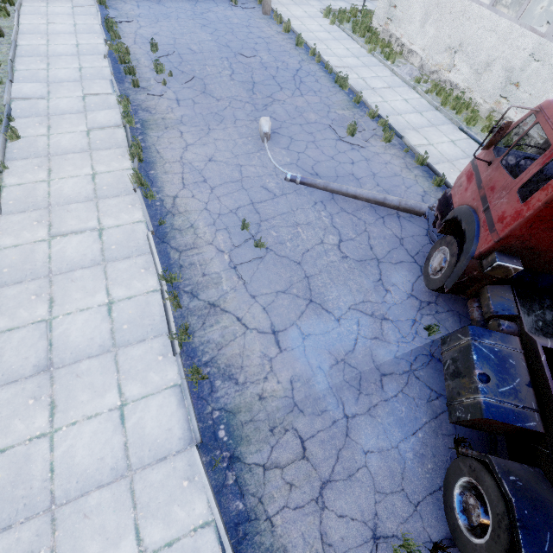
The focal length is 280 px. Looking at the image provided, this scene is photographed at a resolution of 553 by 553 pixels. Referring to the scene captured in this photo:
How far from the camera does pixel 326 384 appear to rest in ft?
16.9

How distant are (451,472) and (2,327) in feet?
26.4

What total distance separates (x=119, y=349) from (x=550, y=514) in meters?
6.51

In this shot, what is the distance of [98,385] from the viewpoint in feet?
15.4

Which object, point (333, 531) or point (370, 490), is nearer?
point (333, 531)

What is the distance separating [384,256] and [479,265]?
219 centimetres

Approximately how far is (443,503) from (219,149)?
31.5 ft

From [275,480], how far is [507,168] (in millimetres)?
6830

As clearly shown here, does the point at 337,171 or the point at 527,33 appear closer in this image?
the point at 337,171

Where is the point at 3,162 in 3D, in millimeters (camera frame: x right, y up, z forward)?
(-7029, 2952, 7129)

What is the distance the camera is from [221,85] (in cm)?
1052

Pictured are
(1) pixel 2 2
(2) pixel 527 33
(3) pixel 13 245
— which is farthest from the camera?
(1) pixel 2 2

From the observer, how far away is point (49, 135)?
7.90 m

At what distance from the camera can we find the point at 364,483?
14.5ft

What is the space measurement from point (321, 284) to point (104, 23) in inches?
575

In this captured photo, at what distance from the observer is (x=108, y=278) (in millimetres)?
5766

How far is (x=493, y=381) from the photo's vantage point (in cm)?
399

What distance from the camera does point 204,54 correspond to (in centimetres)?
1177

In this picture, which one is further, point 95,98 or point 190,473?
point 95,98

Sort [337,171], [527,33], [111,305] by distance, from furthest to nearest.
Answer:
1. [527,33]
2. [337,171]
3. [111,305]

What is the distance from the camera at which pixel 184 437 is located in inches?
174

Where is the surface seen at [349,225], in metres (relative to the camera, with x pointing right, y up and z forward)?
(1.96, 1.38, 7.42)

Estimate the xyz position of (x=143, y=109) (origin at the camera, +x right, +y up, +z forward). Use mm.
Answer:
(-4373, 5513, 9117)
